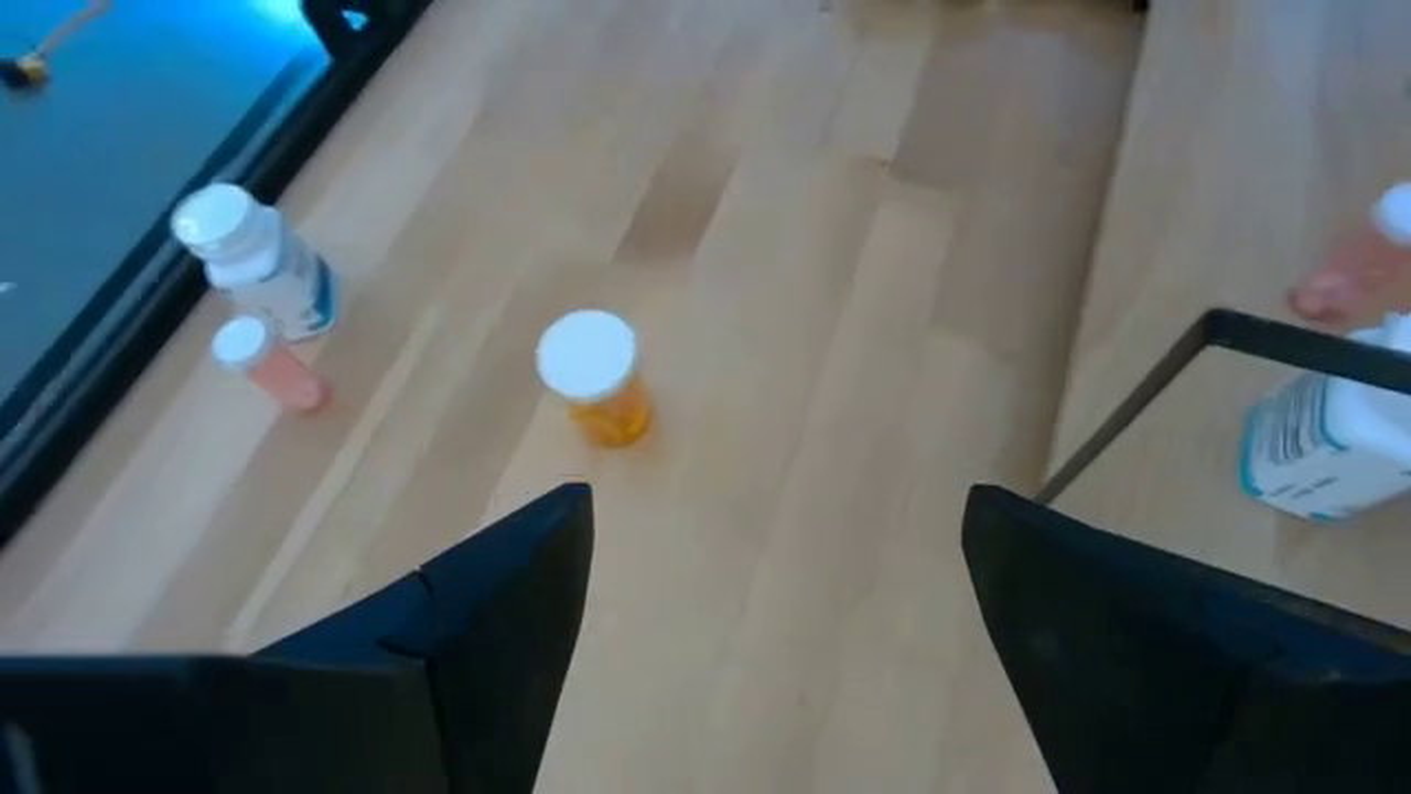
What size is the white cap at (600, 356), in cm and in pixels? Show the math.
Physical span ≈ 4.6 cm
Edge pixels: (536, 356), (636, 356)
Apparent span = 636 − 536 = 100 px
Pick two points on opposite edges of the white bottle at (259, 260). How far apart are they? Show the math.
Physical span ≈ 4.8 cm
Edge pixels: (225, 292), (293, 230)
Apparent span = √((293 − 225)² + (292 − 230)²) = 92 px
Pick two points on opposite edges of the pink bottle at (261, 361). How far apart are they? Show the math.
Physical span ≈ 6.1 cm
Edge pixels: (223, 325), (310, 409)
Apparent span = √((310 − 223)² + (409 − 325)²) = 121 px
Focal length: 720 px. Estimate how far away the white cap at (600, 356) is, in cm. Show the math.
Distance from the camera = focal length × physical span / apparent span = 720 × 4.6 / 100 = 33.1 cm
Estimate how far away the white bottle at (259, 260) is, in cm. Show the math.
Distance from the camera = focal length × physical span / apparent span = 720 × 4.8 / 92 = 37.6 cm
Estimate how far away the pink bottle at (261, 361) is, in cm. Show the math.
Distance from the camera = focal length × physical span / apparent span = 720 × 6.1 / 121 = 36.3 cm
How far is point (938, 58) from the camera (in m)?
0.484
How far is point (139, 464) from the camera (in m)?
0.390
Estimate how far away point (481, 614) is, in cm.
6.9
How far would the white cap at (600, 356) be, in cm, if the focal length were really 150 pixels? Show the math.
Distance from the camera = focal length × physical span / apparent span = 150 × 4.6 / 100 = 6.9 cm
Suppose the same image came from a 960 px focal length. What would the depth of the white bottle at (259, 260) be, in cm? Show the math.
Distance from the camera = focal length × physical span / apparent span = 960 × 4.8 / 92 = 50.1 cm
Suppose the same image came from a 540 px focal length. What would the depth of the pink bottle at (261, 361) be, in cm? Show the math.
Distance from the camera = focal length × physical span / apparent span = 540 × 6.1 / 121 = 27.2 cm
